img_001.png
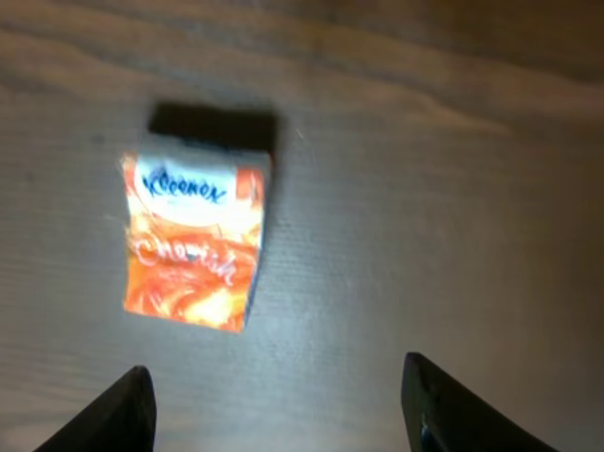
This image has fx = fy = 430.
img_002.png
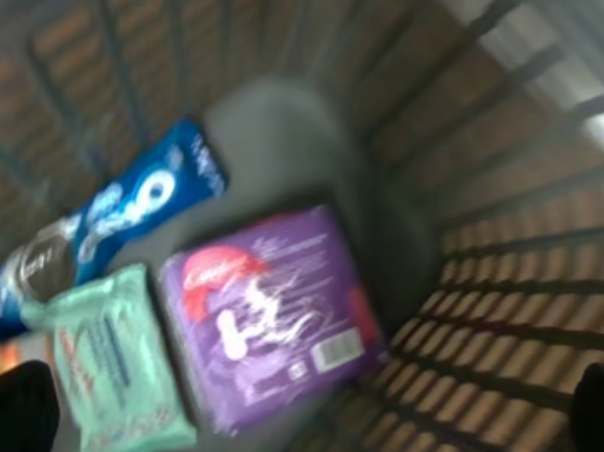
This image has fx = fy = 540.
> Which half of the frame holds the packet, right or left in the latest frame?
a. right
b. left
b
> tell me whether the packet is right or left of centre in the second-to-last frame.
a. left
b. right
a
